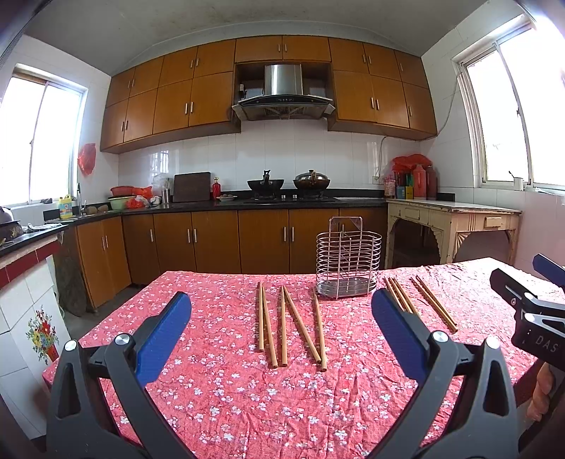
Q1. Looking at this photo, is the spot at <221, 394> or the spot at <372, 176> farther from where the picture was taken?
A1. The spot at <372, 176>.

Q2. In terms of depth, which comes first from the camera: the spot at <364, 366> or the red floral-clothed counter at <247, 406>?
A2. The red floral-clothed counter at <247, 406>.

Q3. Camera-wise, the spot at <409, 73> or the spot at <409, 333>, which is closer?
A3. The spot at <409, 333>.

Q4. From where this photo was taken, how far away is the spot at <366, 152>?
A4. 80.8 inches.

